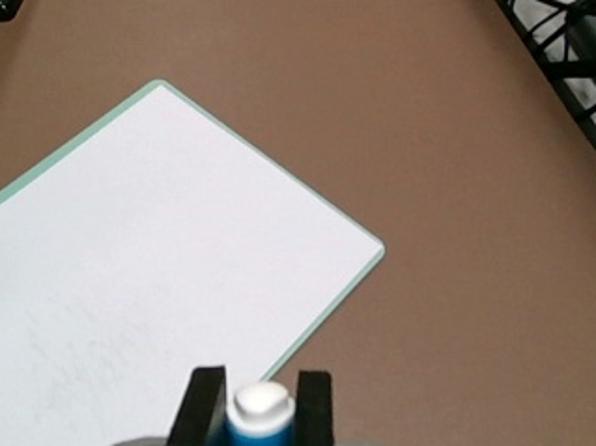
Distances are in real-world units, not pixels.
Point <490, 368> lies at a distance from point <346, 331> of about 0.087 m.
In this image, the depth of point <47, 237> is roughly 0.471 m.
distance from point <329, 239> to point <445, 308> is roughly 0.085 m
